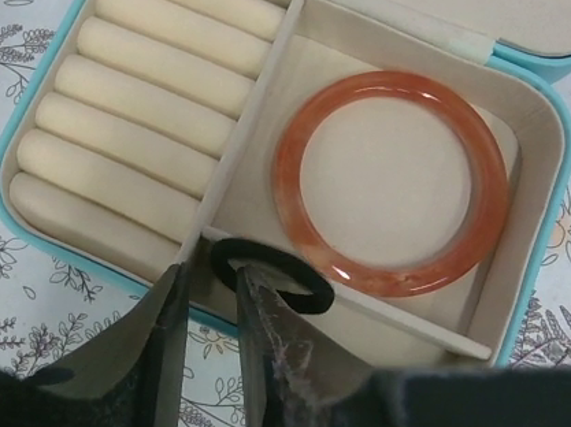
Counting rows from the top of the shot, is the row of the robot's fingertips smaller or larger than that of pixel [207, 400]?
smaller
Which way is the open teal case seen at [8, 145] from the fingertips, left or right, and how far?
left by 6 centimeters
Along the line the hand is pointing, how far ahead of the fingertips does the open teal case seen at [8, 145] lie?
~3 centimeters
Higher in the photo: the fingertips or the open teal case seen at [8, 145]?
the open teal case seen at [8, 145]
